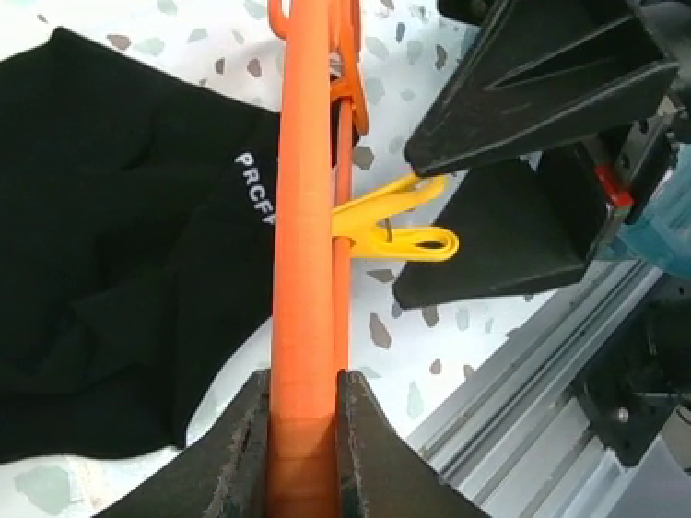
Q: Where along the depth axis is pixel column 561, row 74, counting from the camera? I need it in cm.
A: 22.3
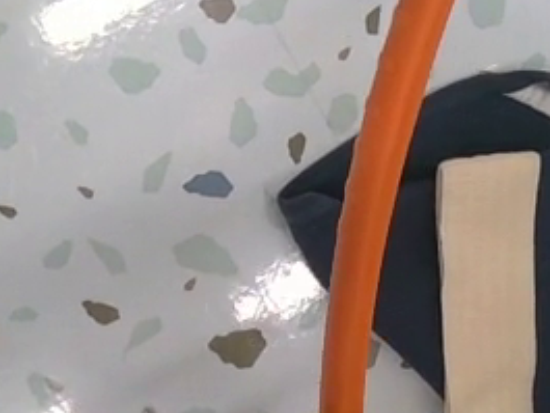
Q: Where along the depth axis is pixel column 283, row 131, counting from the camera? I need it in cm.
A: 28.5
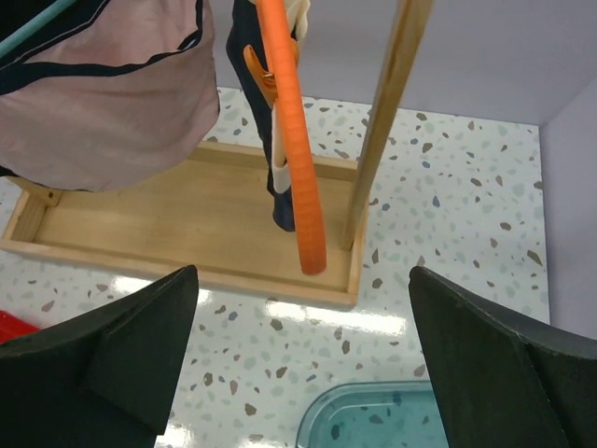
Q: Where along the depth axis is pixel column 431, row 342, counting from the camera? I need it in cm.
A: 12.3
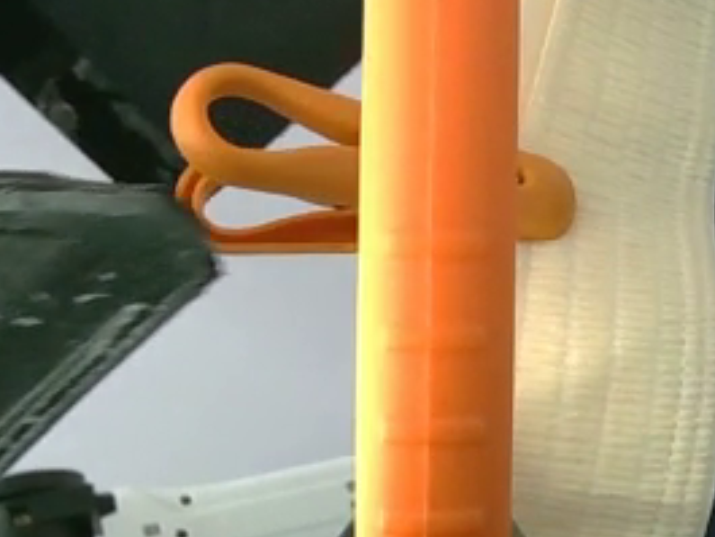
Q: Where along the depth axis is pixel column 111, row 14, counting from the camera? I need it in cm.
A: 22.2
